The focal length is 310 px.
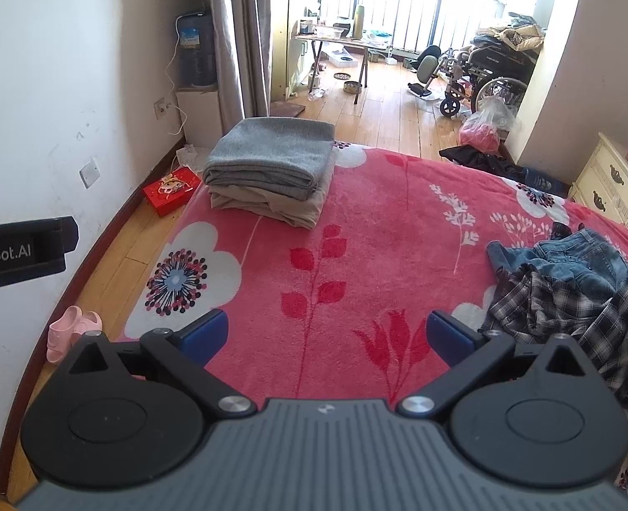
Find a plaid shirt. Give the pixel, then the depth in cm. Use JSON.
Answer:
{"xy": [579, 313], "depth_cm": 42.9}

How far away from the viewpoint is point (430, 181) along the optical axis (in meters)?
0.688

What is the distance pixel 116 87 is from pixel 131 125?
0.648 feet

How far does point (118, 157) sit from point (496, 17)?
327.4 centimetres

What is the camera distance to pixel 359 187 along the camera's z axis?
0.661m

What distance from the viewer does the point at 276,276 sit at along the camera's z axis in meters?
0.519

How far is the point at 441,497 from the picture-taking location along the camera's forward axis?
0.113 ft

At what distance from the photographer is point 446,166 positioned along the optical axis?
2.410 feet

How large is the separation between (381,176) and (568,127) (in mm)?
1446

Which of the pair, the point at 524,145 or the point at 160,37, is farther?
the point at 524,145

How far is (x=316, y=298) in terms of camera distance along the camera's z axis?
1.669ft

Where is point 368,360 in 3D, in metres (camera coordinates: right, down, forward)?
(0.082, 0.161, 0.451)

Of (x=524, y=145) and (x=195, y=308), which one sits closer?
(x=195, y=308)

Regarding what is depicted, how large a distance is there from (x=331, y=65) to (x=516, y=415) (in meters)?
2.867

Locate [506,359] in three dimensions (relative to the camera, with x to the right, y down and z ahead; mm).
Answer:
(53, 30, 71)

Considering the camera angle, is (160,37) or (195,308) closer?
(195,308)

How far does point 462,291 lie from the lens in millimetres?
534

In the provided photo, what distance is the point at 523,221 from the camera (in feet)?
2.090
